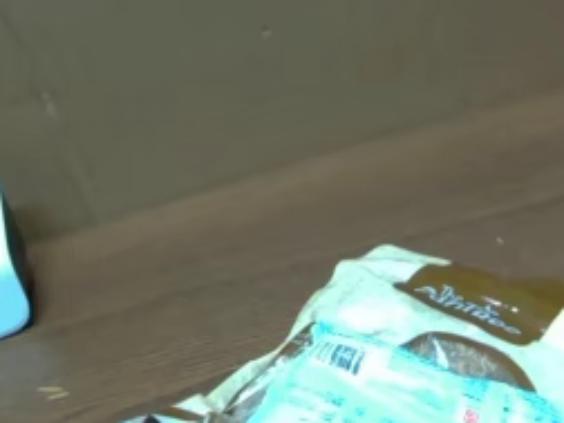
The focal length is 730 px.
Along the viewing direction, how far away is the surface at [450, 164] in inches? Return JSON. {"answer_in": 21.8}
need distance the surface at [486, 133] to the surface at [280, 32]
(in inches) Return JSON. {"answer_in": 6.9}
What depth does the camera see the surface at [280, 32] at in inches? Return JSON. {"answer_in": 23.0}
Of the surface at [229, 359] and the surface at [495, 153], which sits deeper in the scene? Return JSON. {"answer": "surface at [495, 153]"}
which is deeper the surface at [536, 175] or the surface at [61, 198]
Return JSON. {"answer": "surface at [61, 198]"}
In this picture, how far from the camera is the surface at [486, 133] in inches? Return JSON. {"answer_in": 22.8}
